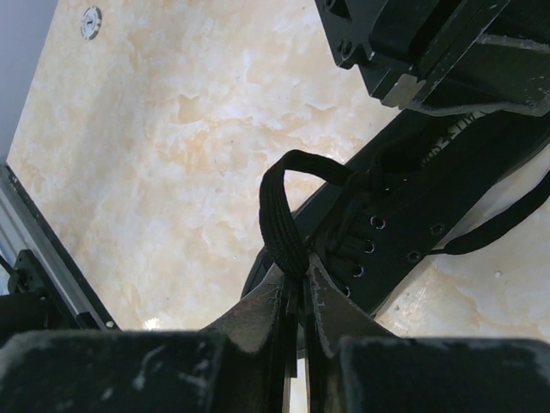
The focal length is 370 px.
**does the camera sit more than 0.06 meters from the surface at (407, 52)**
yes

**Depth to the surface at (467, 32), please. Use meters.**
~0.083 meters

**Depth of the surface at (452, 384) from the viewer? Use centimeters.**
~2.9 centimeters

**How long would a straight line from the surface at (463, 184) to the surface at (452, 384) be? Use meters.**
~0.171 meters

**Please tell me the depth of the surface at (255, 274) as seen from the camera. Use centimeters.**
~26.3 centimeters

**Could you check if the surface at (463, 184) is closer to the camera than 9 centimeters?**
no

